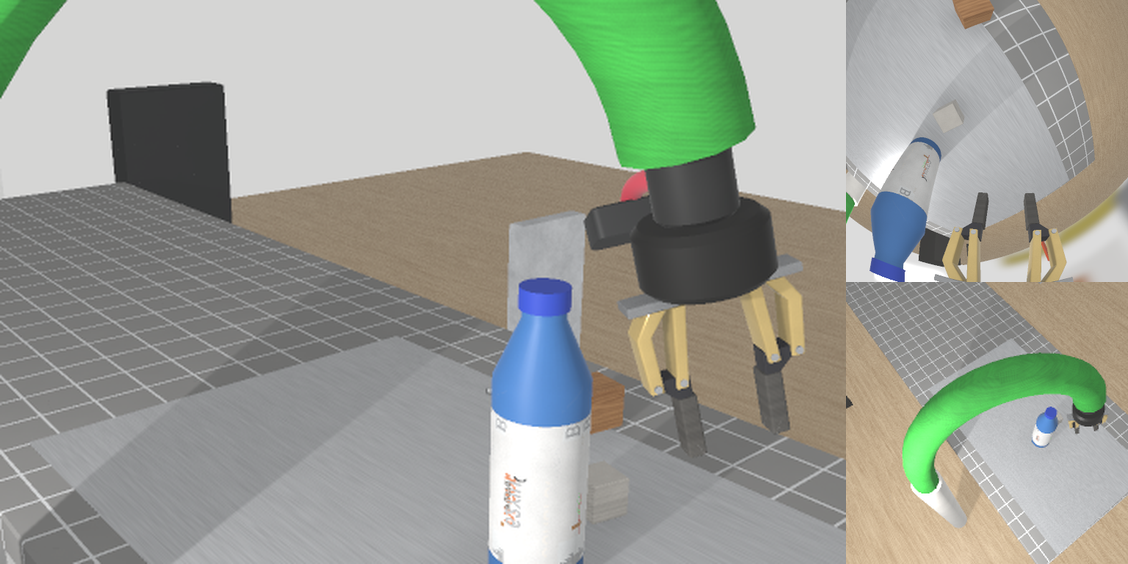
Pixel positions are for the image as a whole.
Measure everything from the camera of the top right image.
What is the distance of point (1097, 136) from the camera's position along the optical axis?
1313mm

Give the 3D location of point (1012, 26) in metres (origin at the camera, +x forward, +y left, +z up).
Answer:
(0.126, -0.029, 0.151)

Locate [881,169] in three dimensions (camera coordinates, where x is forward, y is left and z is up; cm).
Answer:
(20.5, 21.6, -5.6)

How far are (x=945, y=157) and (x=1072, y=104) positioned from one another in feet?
0.765

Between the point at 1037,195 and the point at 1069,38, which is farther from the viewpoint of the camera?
the point at 1069,38

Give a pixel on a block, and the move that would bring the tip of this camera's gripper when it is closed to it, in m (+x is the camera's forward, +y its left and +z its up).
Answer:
(949, 116), offset (0.012, 0.065, 0.092)

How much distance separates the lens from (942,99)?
0.165m

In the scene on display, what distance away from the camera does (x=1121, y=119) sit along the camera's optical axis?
123.8cm

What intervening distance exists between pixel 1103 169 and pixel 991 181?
2625mm

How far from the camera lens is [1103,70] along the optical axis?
35.51 inches

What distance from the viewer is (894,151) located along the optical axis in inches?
7.53

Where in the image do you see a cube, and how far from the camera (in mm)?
[973,11], 90 mm

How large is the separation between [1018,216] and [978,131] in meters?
2.178

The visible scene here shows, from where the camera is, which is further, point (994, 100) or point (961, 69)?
point (994, 100)

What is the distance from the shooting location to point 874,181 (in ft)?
0.714

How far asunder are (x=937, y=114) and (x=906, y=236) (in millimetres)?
130

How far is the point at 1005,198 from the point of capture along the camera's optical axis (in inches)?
10.77

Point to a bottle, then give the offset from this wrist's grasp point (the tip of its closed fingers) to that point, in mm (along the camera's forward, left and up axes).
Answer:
[903, 208], offset (-51, 92, 8)

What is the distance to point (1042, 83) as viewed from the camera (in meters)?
0.167

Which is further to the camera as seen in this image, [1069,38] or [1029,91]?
[1069,38]
